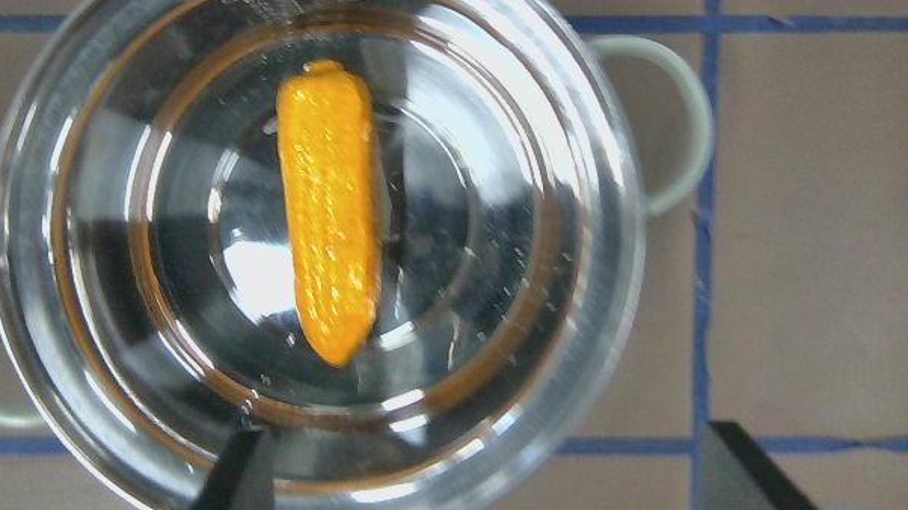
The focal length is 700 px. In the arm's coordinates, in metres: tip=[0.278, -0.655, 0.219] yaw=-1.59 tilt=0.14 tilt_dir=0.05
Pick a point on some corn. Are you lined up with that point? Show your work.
Corn: at (326, 129)
Where the gripper would land: (458, 324)
Gap right in the image ≈ -0.058 m
Gap up in the image ≈ 0.092 m
Image right, in the arm's axes = (cos(yaw), sin(yaw)) = (cos(-1.59), sin(-1.59)) = (-0.019, -1.000)
Image up, in the arm's axes = (-sin(yaw), cos(yaw)) = (1.000, -0.019)
Move = gap right * image right + gap up * image up = -0.058 * (-0.019, -1.000) + 0.092 * (1.000, -0.019) = (0.093, 0.056) m
Goal = tip + move = (0.278, -0.655) + (0.093, 0.056) = (0.371, -0.599) m
Distance to move = sqrt(0.093^2 + 0.056^2) = 0.109 m
Lined up (within 0.02 m)? 0.109 >= 0.02, so no
